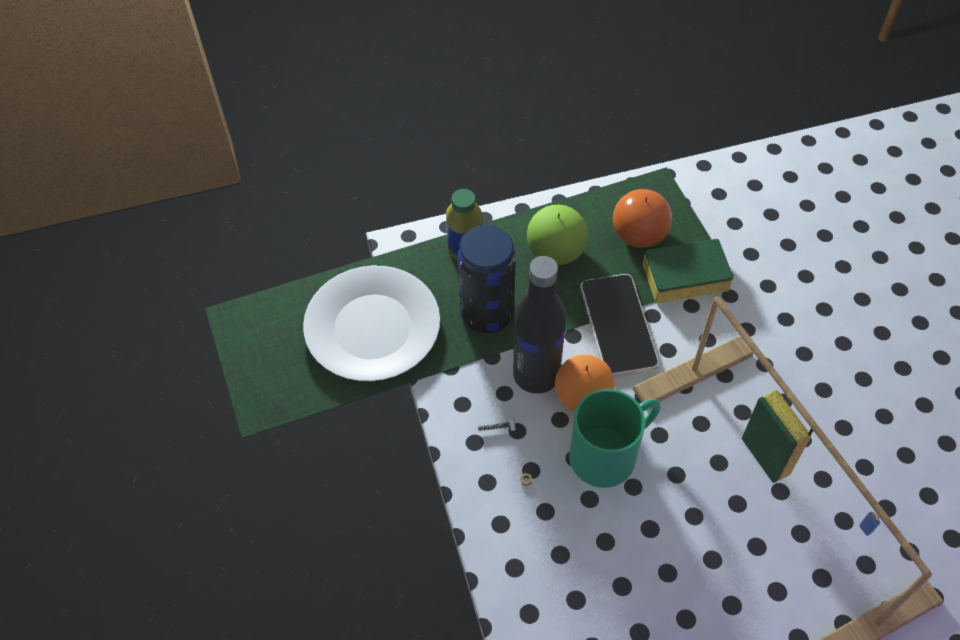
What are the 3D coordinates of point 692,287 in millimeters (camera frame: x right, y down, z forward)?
(276, -42, 1376)

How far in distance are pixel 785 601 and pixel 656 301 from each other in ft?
1.354

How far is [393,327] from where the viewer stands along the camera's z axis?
1.372m

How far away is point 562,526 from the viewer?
48.39 inches

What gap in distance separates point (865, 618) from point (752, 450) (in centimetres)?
21.5

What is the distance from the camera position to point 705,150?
261.5cm

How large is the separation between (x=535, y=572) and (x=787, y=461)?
0.306 meters

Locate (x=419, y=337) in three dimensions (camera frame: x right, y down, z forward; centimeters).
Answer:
(-7.8, 2.2, 135.6)

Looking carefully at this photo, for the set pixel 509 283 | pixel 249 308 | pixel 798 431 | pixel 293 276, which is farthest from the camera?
pixel 293 276

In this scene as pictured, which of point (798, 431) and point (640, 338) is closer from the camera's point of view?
point (798, 431)

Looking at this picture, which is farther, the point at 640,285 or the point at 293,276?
the point at 293,276

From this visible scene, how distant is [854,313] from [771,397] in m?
0.306

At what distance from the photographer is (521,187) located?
2559 millimetres

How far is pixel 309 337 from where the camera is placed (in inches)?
53.23

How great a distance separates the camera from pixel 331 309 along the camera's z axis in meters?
1.383

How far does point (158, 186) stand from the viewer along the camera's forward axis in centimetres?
250.5

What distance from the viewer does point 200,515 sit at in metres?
2.114
